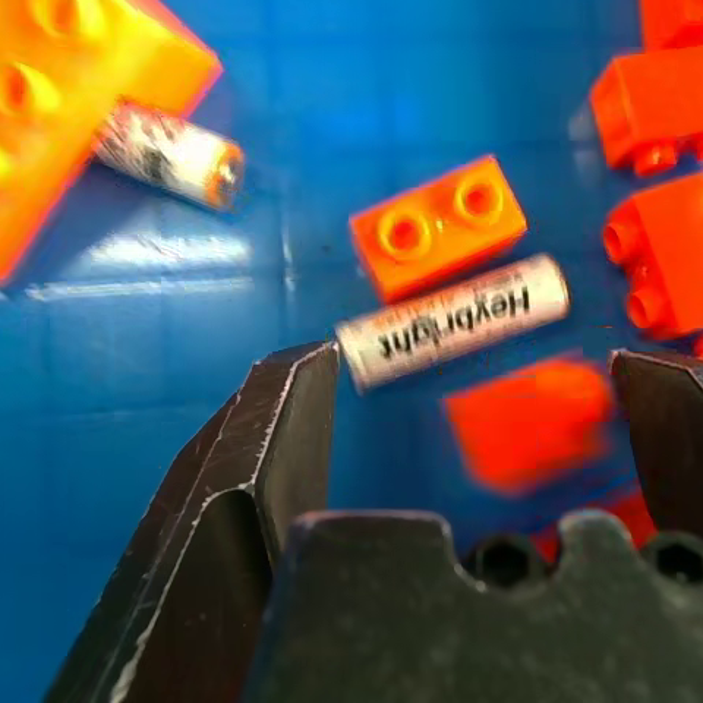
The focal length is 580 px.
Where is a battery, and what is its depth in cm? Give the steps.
Pixel: (451, 321)
Opposite edges: (345, 359), (566, 281)
Size in pixels = √((566 - 345)² + (359 - 281)²) = 234 px
Physical size ≈ 4.7 cm
Depth = focal length × physical size / size in pixels = 580 × 4.7 / 234 = 11.6 cm
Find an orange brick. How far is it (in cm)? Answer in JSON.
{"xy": [438, 226], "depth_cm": 11.0}
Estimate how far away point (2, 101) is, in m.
0.10
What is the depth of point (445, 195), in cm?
11.0
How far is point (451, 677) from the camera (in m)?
0.04
